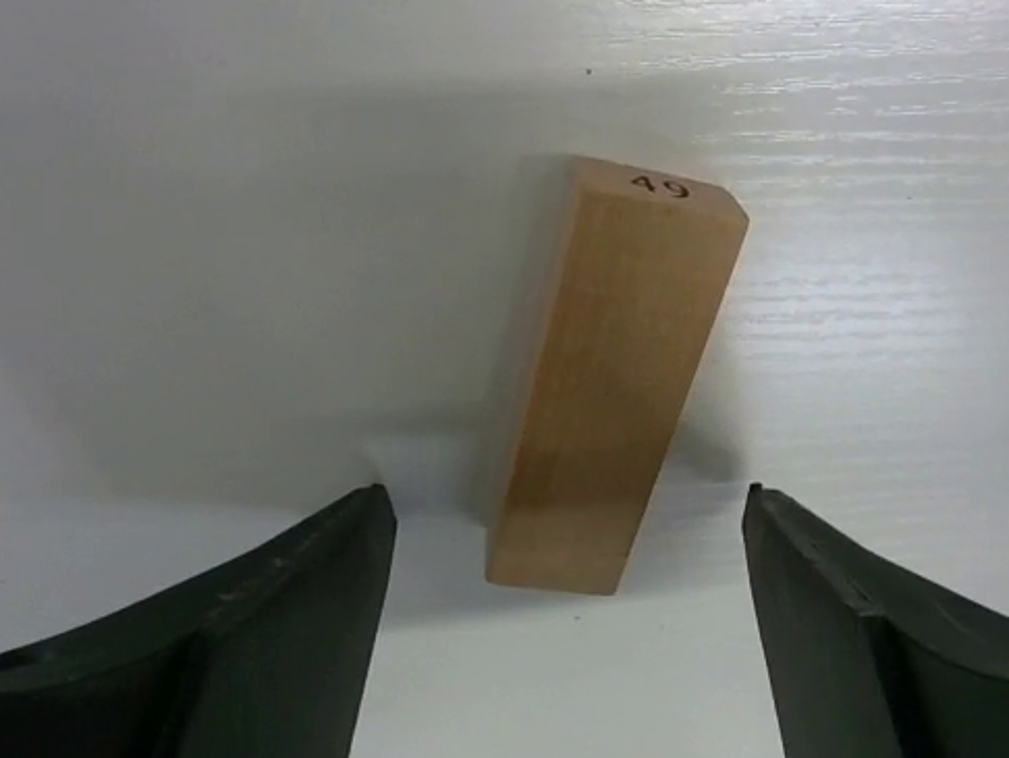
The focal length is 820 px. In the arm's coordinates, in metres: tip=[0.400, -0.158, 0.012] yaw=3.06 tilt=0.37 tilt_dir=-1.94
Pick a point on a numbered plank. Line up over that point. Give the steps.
Numbered plank: at (655, 235)
Where the gripper would land: (562, 503)
Gap right in the picture ≈ 0.014 m
Gap up in the picture ≈ 0.053 m
Picture right, in the arm's axes = (cos(yaw), sin(yaw)) = (cos(3.06), sin(3.06)) = (-0.997, 0.082)
Picture up, in the arm's axes = (-sin(yaw), cos(yaw)) = (-0.082, -0.997)
Move = gap right * picture right + gap up * picture up = 0.014 * (-0.997, 0.082) + 0.053 * (-0.082, -0.997) = (-0.018, -0.052) m
Target = tip + move = (0.400, -0.158) + (-0.018, -0.052) = (0.382, -0.210) m
Length of the move = sqrt((-0.018)^2 + (-0.052)^2) = 0.055 m
Lined up already (within 0.02 m)? 0.055 >= 0.02, so no
